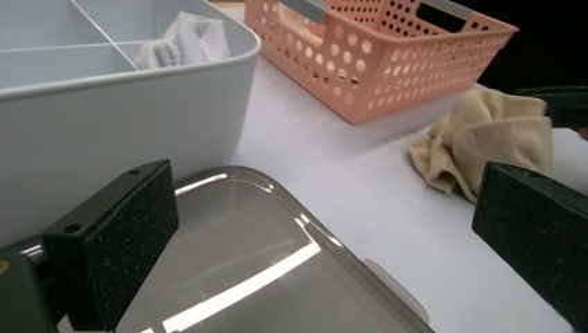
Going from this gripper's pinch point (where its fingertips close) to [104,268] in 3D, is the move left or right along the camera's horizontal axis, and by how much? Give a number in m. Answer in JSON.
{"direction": "left", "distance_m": 0.049}

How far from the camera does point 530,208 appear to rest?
0.071m

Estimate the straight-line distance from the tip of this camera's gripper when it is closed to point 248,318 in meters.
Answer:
0.074

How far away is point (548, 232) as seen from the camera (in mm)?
67

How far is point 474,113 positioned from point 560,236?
17.7 centimetres

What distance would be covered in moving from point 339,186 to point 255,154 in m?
0.064

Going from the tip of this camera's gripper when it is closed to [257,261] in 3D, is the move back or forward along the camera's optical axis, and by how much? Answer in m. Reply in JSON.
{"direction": "forward", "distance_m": 0.041}

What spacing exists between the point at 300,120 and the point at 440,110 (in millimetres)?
184

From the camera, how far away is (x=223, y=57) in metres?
0.189

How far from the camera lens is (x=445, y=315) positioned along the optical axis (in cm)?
15.6

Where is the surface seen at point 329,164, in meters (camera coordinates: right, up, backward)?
(0.027, 0.002, -0.228)

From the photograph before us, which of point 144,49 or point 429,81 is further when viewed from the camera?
point 429,81

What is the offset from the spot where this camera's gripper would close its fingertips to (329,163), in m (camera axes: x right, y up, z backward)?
(0.017, 0.005, -0.118)

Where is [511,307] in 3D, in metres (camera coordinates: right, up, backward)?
(0.123, -0.080, -0.169)

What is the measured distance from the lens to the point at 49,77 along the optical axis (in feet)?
0.536

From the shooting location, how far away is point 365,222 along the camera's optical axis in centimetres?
19.2

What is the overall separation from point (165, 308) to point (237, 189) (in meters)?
0.076

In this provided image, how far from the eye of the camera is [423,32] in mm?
460

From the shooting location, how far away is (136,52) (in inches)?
7.34

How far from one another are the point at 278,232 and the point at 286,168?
0.058 metres

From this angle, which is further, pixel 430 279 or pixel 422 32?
pixel 422 32

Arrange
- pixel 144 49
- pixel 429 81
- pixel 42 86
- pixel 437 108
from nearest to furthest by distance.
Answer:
pixel 42 86 < pixel 144 49 < pixel 429 81 < pixel 437 108

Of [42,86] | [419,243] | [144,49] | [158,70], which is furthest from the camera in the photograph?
[419,243]

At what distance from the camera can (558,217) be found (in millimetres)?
64

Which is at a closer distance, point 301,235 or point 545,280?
point 545,280

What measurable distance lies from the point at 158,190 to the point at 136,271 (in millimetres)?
21

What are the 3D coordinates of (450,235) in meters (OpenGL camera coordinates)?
(0.104, -0.046, -0.200)
